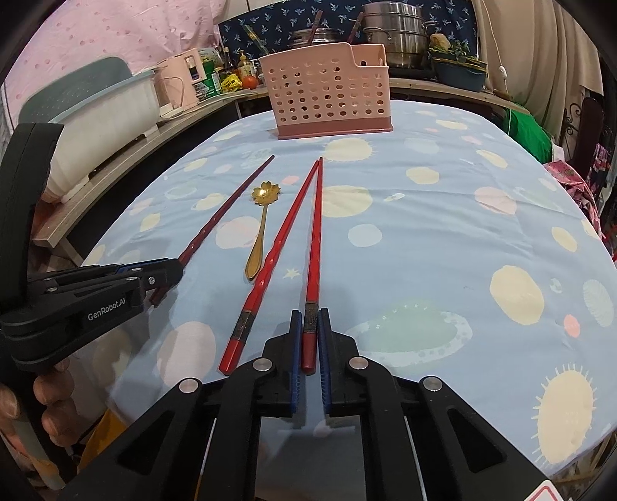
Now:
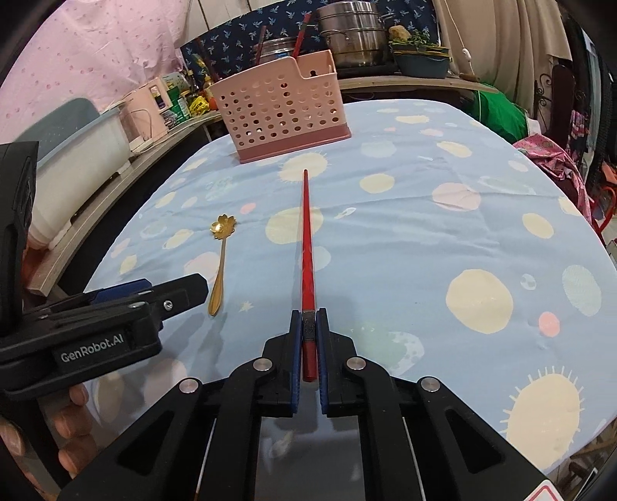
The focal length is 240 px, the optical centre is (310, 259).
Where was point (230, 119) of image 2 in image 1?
[276, 93]
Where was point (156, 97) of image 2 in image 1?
[191, 68]
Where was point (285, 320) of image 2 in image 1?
[335, 290]
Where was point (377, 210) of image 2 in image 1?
[425, 200]
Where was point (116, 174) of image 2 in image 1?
[142, 136]
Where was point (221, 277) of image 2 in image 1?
[261, 242]
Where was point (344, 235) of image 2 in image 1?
[394, 217]
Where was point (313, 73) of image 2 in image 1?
[364, 64]
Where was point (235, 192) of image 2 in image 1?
[275, 164]
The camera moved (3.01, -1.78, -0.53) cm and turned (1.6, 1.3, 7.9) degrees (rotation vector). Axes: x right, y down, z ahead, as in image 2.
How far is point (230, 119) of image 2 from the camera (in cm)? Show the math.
In image 1: (276, 93)
Lens distortion: too large to triangulate
Depth by eye ≈ 30.5 cm
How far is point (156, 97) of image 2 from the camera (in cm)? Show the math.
In image 1: (191, 68)
Lens distortion: too large to triangulate
Depth by eye ≈ 61.5 cm
